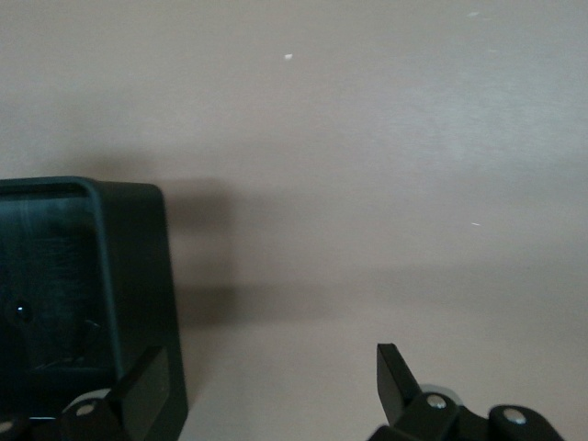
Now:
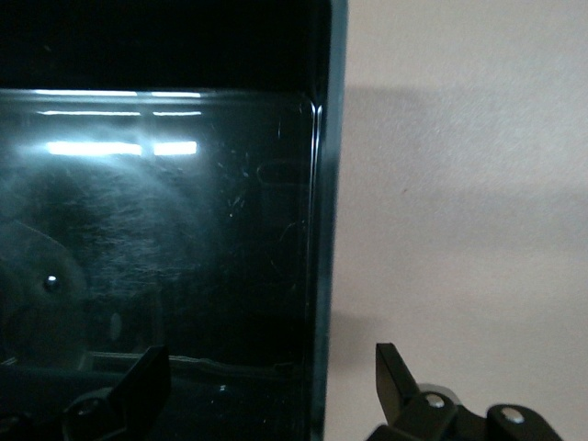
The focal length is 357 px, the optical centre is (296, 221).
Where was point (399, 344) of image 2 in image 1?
[237, 329]
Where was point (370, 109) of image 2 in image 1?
[196, 186]
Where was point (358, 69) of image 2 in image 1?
[185, 163]
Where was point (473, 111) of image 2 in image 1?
[257, 182]
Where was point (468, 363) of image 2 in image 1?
[281, 337]
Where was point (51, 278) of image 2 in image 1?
[20, 306]
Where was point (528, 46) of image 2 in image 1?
[282, 141]
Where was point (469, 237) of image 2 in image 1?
[267, 259]
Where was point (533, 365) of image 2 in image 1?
[320, 334]
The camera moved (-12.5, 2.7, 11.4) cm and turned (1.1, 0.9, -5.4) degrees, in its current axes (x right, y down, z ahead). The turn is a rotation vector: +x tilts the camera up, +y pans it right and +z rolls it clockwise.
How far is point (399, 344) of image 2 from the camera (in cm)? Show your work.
Match in image 1: (237, 329)
Lens distortion: small
With the camera's turn undone = (237, 329) rotated by (-1.1, -0.9, 5.4) degrees = (221, 330)
Disparity in x = 221 - 399 = -178 px
Pixels from centre = 221 - 296 = -75 px
Depth = (focal length * move right - pixels from centre * move ahead) / disparity = (357 * (-12.5) - (-75) * 11.4) / (-178) = (-4462.5 - (-855)) / (-178) = -3607.5 / (-178) = 20.3 cm
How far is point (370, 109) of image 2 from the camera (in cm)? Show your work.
Match in image 1: (196, 186)
Lens distortion: small
With the camera's turn undone = (196, 186) rotated by (-1.1, -0.9, 5.4) degrees = (194, 183)
Disparity in x = 194 - 370 = -176 px
Pixels from centre = 194 - 296 = -102 px
Depth = (focal length * move right - pixels from centre * move ahead) / disparity = (357 * (-12.5) - (-102) * 11.4) / (-176) = (-4462.5 - (-1162.8)) / (-176) = -3299.7 / (-176) = 18.7 cm
